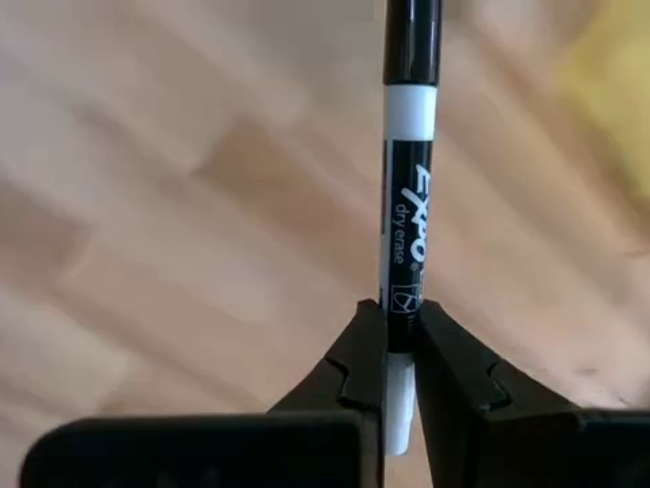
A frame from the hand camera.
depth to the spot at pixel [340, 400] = 6.1 centimetres.
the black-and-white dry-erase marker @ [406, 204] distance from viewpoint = 9.1 centimetres.
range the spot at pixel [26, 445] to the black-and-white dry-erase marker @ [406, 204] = 22.6 centimetres.
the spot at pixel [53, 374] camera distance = 21.2 centimetres.
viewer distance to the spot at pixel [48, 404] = 21.4 centimetres.
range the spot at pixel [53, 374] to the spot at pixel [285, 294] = 11.2 centimetres.
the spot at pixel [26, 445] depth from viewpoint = 21.7 centimetres.
